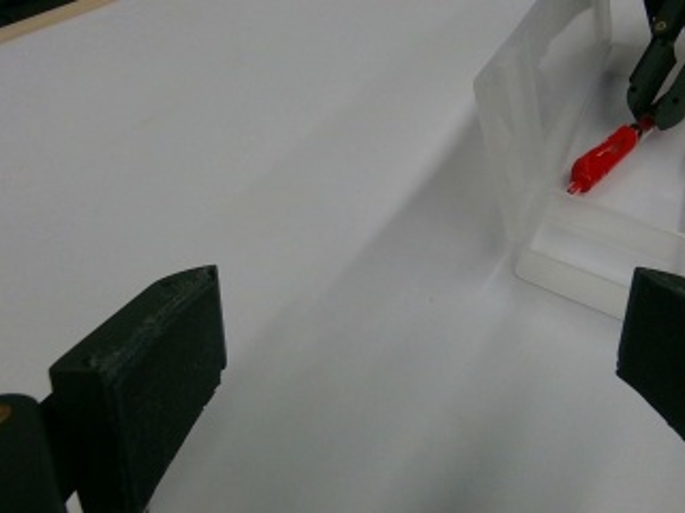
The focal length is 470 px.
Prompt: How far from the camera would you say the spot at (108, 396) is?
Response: 0.06 m.

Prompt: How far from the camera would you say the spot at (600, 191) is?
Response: 0.24 m.

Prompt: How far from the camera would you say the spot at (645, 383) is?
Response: 0.09 m.

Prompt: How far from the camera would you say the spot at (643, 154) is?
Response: 0.25 m.

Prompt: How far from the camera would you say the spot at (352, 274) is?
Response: 0.21 m.

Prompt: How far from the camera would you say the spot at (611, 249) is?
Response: 0.21 m.

